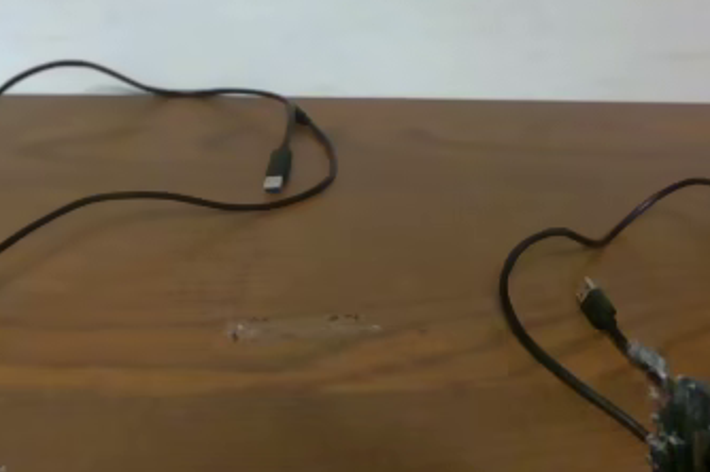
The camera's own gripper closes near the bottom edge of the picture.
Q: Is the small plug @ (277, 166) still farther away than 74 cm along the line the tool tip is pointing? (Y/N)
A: N
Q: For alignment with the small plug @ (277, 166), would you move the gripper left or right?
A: From what I can see, left.
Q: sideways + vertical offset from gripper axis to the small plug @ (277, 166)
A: It's 1.7 cm to the left and 11.5 cm down in the gripper's frame.
